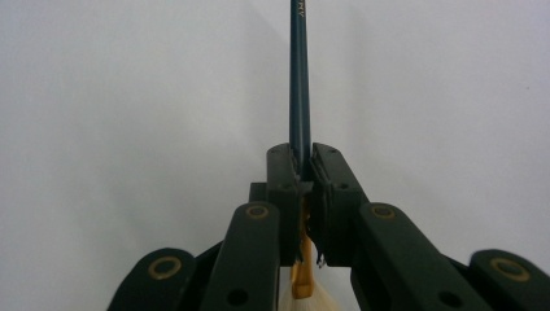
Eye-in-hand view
Question: Compute the depth of point (238, 123) in camera coordinates. In centimeters, please. A rough figure will do.
Answer: about 16 centimeters

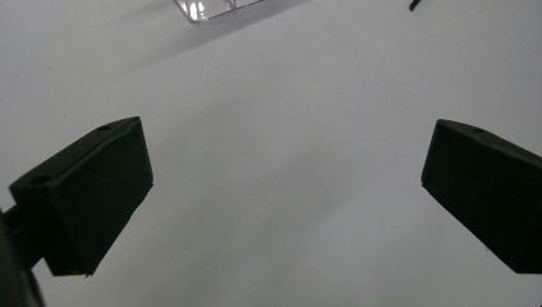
Question: Compute the depth of point (505, 99) in camera coordinates. In centimeters, please. A rough figure will do.
Answer: about 23 centimeters

